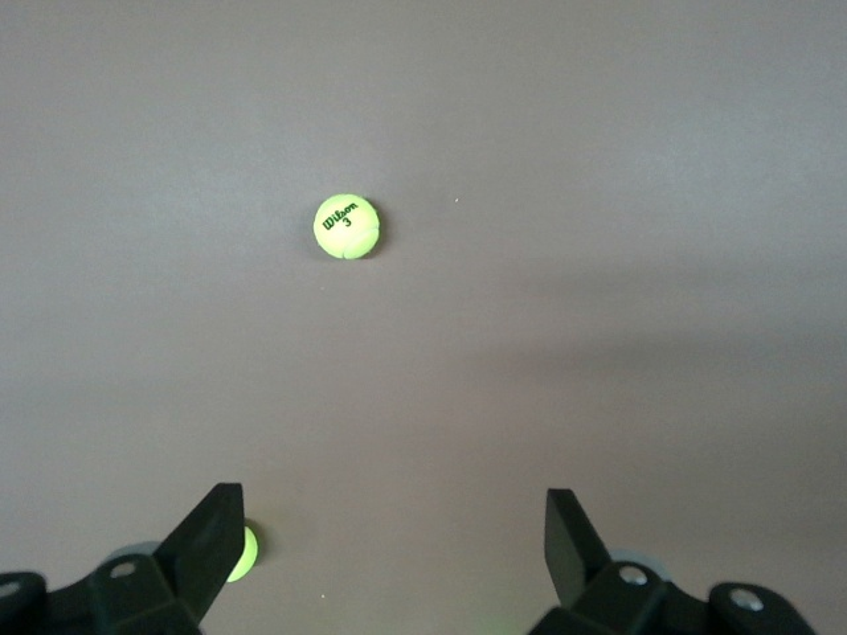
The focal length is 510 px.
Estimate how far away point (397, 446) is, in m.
0.626
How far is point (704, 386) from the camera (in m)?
0.605
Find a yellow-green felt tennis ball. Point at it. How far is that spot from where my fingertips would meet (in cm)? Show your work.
Where the fingertips would meet: at (395, 517), depth ≈ 16.4 cm
Yellow-green felt tennis ball: at (346, 218), depth ≈ 51.9 cm
Ahead = object depth - fingertip depth = 51.9 - 16.4 = 35.5 cm
Right of the fingertips ≈ -7.2 cm
Down from the fingertips ≈ -16.8 cm
Distance = sqrt(ahead^2 + right^2 + down^2) = sqrt(35.5^2 + (-7.2)^2 + (-16.8)^2) = 39.9 cm
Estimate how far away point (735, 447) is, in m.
0.618
